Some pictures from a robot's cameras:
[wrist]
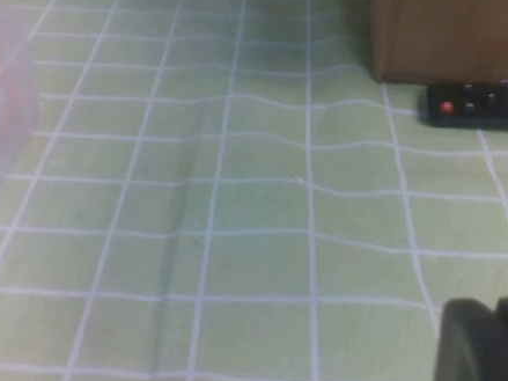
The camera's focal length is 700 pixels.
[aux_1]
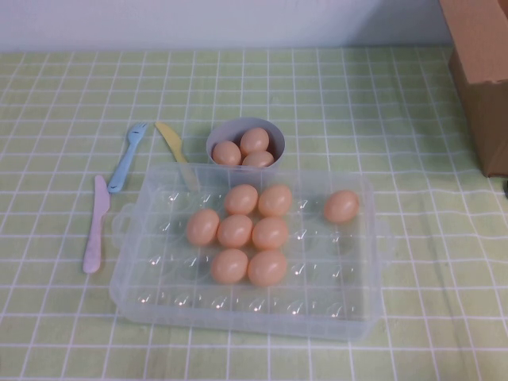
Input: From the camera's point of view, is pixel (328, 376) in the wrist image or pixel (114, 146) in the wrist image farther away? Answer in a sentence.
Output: In terms of distance to the camera, between pixel (114, 146) in the wrist image and pixel (328, 376) in the wrist image the larger belongs to pixel (114, 146) in the wrist image.
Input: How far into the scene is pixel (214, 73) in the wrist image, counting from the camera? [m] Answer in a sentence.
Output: The z-distance from the camera to pixel (214, 73) in the wrist image is 0.442 m.
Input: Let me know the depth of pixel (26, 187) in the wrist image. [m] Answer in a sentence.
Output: The z-distance from the camera to pixel (26, 187) in the wrist image is 0.353 m.
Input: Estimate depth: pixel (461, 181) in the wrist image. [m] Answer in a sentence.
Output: The estimated depth of pixel (461, 181) in the wrist image from the camera is 0.359 m.
